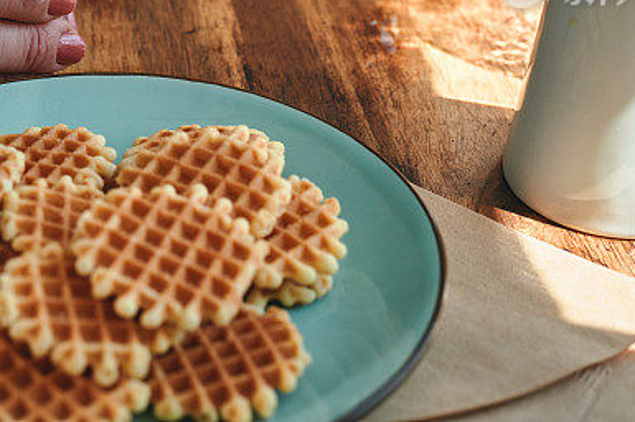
Let's figure out how wide the waffle cookie at x=167, y=256 is.
1: 2.2 inches
2: 4.4 inches
1
Give me the depth of the waffle cookie at x=167, y=256.
1: 5.4 inches
2: 21.1 inches
3: 10.6 inches
2
